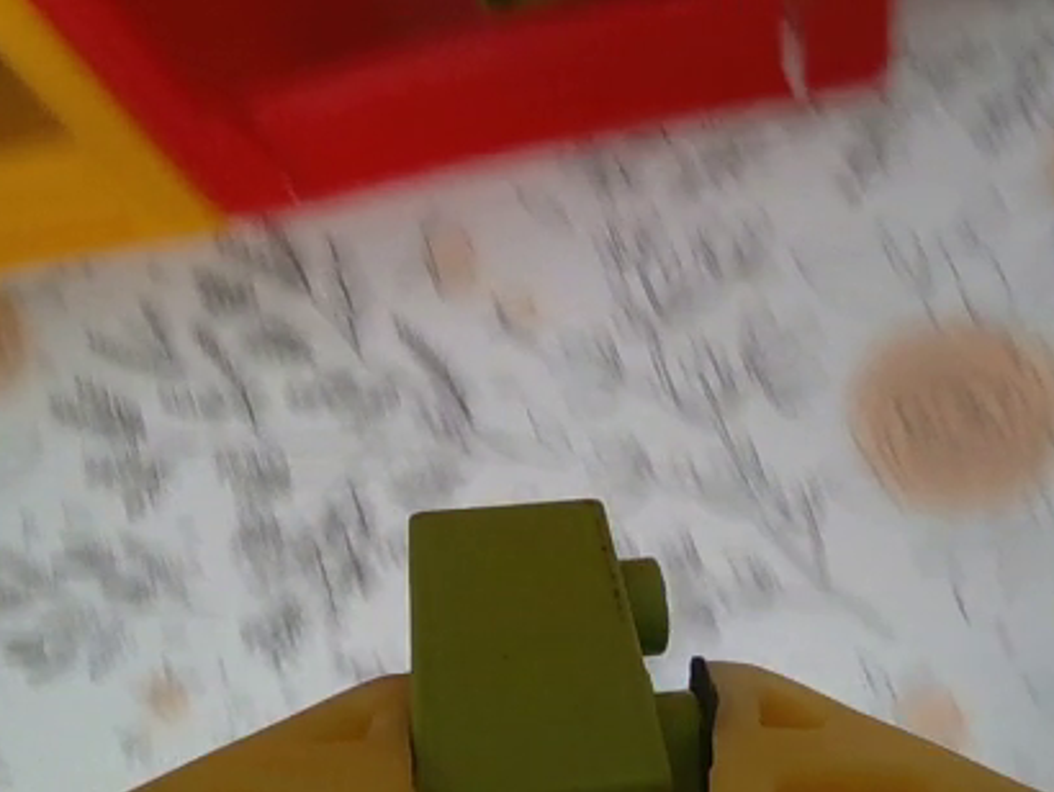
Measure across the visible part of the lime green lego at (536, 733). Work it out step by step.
Actual span ≈ 2.2 cm
Opposite edges: (412, 738), (697, 727)
Apparent span = √((697 - 412)² + (738 - 727)²) = 285 px
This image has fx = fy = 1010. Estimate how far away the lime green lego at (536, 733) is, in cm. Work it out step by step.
Depth = focal length × actual span / apparent span = 1010 × 2.2 / 285 = 7.8 cm
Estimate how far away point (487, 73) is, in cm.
16.0
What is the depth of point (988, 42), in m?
0.19
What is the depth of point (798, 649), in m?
0.21
